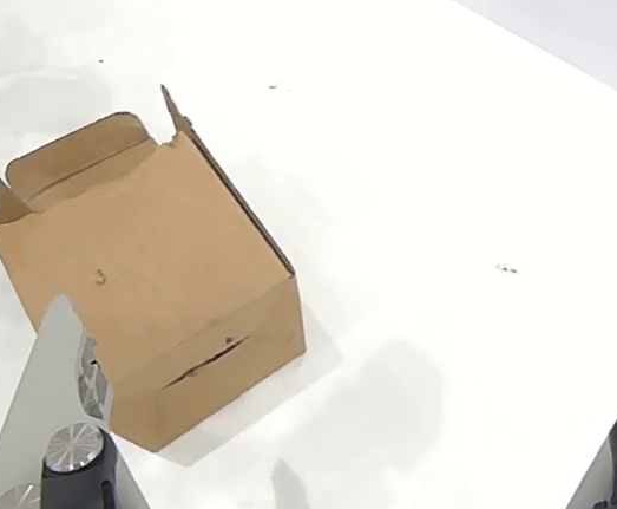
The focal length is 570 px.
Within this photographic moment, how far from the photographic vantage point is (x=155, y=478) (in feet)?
0.824

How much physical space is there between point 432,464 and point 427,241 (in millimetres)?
112

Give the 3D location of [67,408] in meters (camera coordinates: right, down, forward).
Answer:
(-0.041, 0.027, 0.101)

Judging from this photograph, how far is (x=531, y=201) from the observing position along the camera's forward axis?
0.301m

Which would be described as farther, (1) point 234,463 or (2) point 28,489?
(1) point 234,463

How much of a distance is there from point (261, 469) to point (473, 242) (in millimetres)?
151

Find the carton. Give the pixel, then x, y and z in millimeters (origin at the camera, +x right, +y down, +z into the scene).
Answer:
[157, 273], at (-57, 9, 217)

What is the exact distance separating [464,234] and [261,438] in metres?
0.142

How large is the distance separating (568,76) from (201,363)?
0.281m

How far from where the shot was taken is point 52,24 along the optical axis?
395 millimetres

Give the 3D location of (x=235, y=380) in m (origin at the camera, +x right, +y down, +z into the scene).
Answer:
(-0.034, 0.056, 0.250)

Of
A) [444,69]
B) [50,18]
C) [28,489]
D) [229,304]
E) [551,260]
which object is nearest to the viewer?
[28,489]

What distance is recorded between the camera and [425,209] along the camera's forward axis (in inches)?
12.00

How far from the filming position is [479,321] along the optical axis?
0.889 ft

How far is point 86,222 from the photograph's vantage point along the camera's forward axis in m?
0.230

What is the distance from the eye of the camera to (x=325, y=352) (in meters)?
0.271

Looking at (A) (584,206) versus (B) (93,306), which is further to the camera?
(A) (584,206)

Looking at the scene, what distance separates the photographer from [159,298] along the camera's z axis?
0.213m
